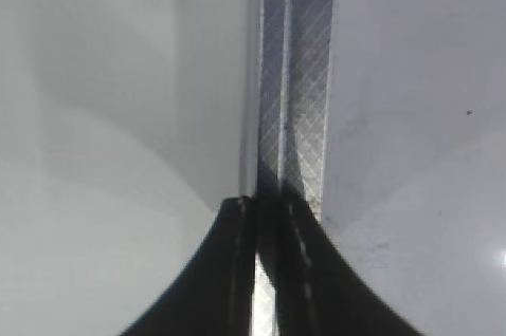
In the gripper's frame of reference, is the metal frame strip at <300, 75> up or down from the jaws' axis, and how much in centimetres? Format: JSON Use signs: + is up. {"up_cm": 4}
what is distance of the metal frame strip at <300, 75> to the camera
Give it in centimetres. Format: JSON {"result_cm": 11}
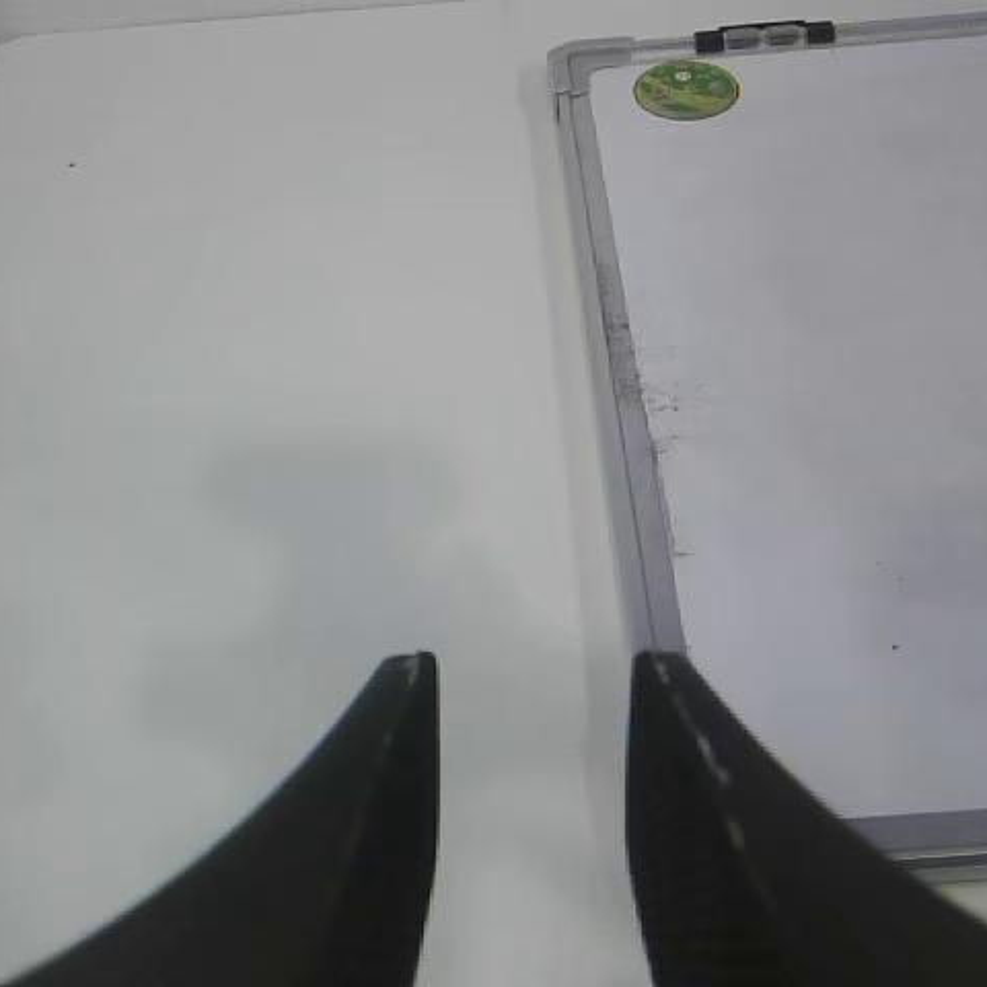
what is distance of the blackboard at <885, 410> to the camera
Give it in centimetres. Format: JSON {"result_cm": 39}
